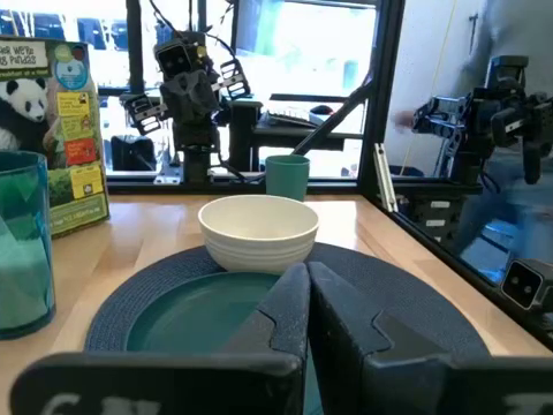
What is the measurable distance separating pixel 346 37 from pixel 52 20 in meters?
2.518

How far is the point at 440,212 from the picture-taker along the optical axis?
2.850 ft

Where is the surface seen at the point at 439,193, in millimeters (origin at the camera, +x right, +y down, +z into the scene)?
(371, -33, 854)

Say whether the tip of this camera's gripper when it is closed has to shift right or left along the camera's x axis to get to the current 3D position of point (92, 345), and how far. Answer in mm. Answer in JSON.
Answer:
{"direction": "left", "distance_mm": 173}

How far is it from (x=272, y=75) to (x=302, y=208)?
128.36 inches

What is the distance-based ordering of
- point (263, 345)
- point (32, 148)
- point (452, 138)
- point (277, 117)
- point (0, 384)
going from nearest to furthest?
point (263, 345) → point (0, 384) → point (32, 148) → point (452, 138) → point (277, 117)

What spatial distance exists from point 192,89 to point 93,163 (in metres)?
0.190

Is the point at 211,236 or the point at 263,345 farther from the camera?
the point at 211,236

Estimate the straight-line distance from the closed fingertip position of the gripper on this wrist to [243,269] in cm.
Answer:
31.7

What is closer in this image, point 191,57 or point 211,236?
point 211,236

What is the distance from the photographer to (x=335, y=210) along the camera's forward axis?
719 mm

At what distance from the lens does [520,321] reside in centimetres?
40.7

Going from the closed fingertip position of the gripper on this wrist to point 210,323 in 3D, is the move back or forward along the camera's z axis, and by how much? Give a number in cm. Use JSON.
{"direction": "forward", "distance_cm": 24.5}

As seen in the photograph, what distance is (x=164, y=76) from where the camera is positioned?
1.905 ft

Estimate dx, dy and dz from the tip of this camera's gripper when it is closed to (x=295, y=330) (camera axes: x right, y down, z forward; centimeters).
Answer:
(-0.5, 0.1, -4.4)

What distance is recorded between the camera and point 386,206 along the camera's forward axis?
2.426ft

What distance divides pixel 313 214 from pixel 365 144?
0.382 m

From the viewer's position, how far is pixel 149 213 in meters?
0.646

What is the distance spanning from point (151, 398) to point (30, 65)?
580 millimetres

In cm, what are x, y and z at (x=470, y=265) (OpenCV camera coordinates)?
(26.4, 7.9, 50.9)

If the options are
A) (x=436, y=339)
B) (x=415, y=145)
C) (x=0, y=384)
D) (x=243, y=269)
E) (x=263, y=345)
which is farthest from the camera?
(x=415, y=145)

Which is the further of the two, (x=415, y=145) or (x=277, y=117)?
(x=415, y=145)

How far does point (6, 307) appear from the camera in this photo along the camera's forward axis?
32.5 cm

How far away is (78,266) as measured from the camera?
1.518ft

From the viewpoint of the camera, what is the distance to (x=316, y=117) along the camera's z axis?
57.88 inches

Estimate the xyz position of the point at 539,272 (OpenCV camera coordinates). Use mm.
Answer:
(285, 71, 405)

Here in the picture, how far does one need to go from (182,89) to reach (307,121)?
2.455ft
